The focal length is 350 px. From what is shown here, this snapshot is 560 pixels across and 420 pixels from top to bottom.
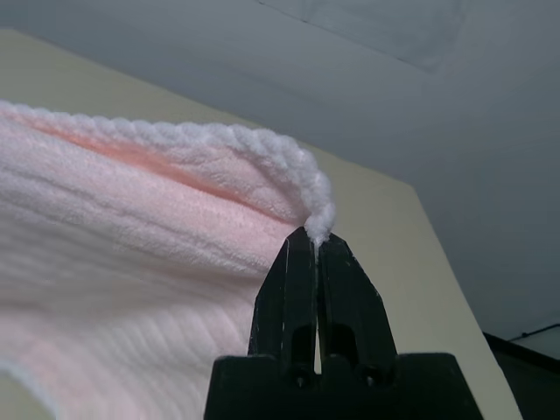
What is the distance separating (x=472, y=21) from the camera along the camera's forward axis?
1.084 meters

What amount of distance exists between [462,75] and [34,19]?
5.116ft

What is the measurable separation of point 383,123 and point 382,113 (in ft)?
0.132

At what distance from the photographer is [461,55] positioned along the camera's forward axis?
1.135 m

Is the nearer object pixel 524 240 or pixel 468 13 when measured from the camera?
pixel 468 13

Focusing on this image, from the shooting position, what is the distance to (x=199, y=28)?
1204 millimetres

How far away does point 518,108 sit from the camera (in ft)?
3.950

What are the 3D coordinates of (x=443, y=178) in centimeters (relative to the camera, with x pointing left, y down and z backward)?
(-65.4, -11.9, -137.2)

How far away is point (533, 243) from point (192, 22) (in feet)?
5.396

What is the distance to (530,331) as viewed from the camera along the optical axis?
1.763m

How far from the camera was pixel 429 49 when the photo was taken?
113.7 cm

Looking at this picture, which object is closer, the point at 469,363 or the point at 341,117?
the point at 469,363

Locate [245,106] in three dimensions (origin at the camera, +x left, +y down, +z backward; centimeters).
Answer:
(12.6, -39.0, -131.4)

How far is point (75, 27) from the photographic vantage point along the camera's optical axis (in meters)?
1.266

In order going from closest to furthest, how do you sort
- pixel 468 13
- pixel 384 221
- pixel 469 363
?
pixel 469 363, pixel 384 221, pixel 468 13

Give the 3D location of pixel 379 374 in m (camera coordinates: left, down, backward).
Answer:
(-0.020, 0.032, -0.067)

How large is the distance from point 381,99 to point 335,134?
20.3cm

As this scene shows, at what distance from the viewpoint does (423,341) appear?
0.467 m

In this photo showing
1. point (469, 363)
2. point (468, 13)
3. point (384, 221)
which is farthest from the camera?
point (468, 13)

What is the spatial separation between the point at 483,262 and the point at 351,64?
108.3cm

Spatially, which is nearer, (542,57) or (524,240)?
(542,57)

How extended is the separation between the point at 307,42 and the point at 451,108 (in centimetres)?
56.2

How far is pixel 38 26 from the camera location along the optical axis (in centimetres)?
128.5
